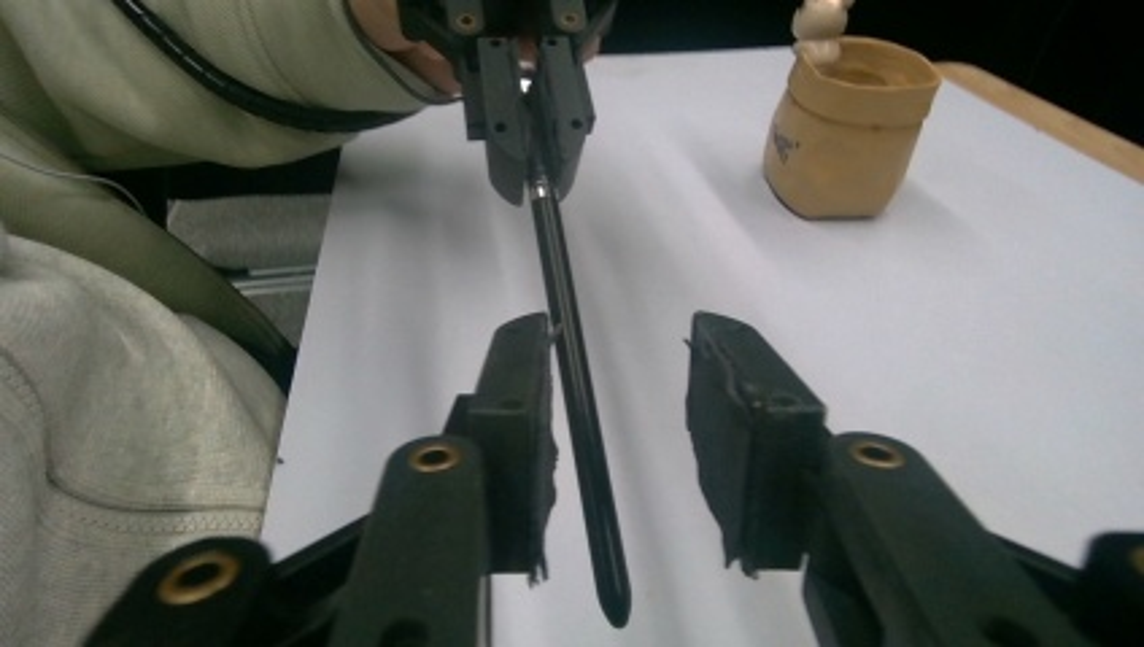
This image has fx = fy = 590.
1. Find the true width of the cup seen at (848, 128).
74 mm.
